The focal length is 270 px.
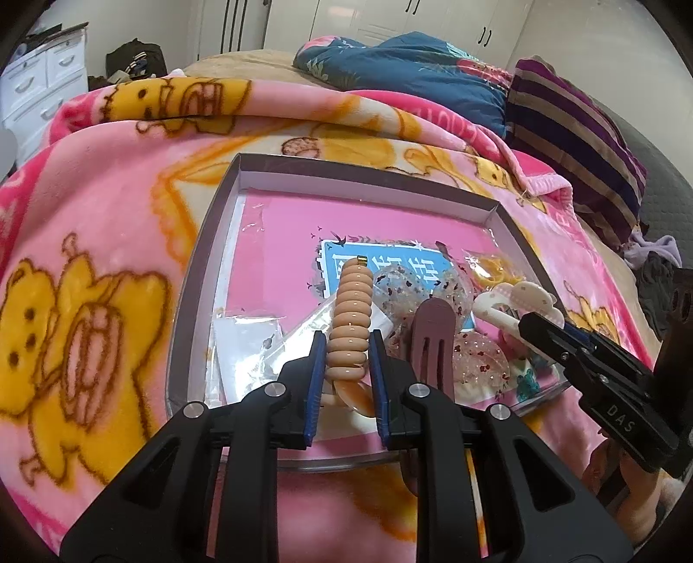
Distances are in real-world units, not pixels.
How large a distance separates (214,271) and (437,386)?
6.03 inches

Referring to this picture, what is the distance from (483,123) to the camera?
0.478m

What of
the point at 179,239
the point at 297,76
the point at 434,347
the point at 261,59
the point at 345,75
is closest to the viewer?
the point at 434,347

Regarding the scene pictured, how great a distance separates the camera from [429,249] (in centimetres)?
24.2

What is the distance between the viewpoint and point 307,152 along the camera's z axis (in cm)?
30.3

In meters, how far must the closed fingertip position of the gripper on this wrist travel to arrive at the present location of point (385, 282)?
0.054

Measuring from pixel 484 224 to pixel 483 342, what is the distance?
0.205 metres

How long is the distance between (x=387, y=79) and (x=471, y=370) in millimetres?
603

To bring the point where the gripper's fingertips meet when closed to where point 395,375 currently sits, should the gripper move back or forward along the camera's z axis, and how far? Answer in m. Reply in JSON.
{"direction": "back", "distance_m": 0.043}

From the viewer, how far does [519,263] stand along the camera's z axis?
10.15 inches

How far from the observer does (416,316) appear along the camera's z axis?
0.455ft

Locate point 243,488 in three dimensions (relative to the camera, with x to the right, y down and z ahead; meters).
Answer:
(-0.022, 0.046, 0.041)

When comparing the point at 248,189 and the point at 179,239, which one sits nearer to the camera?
the point at 179,239

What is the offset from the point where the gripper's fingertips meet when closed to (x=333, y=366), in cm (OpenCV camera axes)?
(-0.5, 0.4, -2.2)

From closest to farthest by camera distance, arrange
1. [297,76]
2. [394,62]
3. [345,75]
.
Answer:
[394,62] < [345,75] < [297,76]

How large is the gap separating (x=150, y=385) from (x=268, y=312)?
0.091 meters

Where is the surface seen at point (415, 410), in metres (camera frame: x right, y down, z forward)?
(0.021, 0.041, 0.072)

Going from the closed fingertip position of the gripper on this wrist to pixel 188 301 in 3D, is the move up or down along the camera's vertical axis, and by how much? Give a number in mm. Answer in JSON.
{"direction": "up", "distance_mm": 21}

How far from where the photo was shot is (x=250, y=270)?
7.11 inches

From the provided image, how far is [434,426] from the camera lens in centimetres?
6.2

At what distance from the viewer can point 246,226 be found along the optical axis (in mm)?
205

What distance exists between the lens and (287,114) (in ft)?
1.015

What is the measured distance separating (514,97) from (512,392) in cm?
66.6

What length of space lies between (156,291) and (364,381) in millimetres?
151

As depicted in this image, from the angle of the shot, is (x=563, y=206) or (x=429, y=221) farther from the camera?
(x=563, y=206)

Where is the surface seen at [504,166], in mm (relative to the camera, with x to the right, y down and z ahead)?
(327, -226, 446)

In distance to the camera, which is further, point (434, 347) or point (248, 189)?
point (248, 189)
